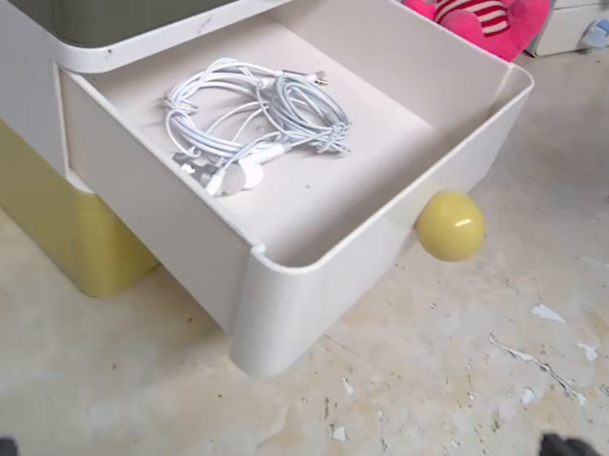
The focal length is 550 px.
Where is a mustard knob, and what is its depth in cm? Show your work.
Pixel: (449, 227)
Edge pixels: (431, 254), (472, 200)
Span in pixels = √((472 − 431)² + (254 − 200)²) = 68 px
True span ≈ 2.7 cm
Distance = focal length × true span ÷ span in pixels = 550 × 2.7 ÷ 68 = 21.8 cm
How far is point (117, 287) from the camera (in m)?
0.30
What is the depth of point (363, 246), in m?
0.19
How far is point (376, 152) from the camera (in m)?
0.29
